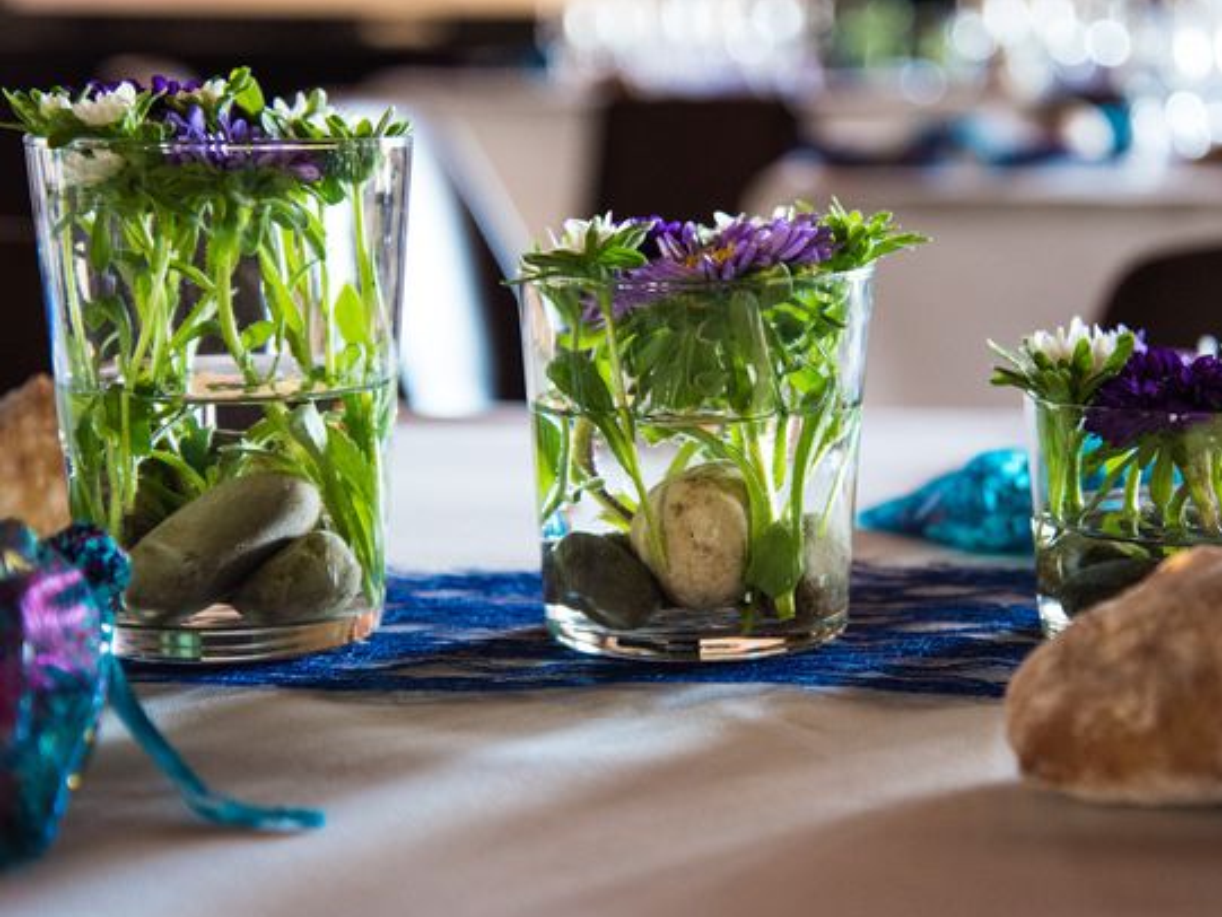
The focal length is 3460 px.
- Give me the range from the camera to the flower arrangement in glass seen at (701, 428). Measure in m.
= 0.803
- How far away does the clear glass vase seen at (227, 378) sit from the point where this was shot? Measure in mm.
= 820
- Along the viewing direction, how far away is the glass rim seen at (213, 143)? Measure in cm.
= 79.1
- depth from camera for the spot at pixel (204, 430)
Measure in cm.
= 81.8
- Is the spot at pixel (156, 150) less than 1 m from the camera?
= Yep.
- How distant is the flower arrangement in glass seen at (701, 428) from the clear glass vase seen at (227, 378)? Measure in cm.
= 11.4
